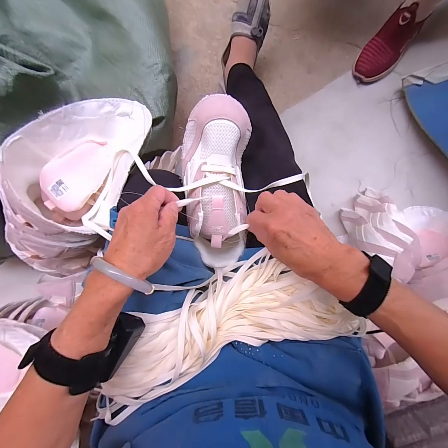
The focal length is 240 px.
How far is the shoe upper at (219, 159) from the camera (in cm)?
33.8
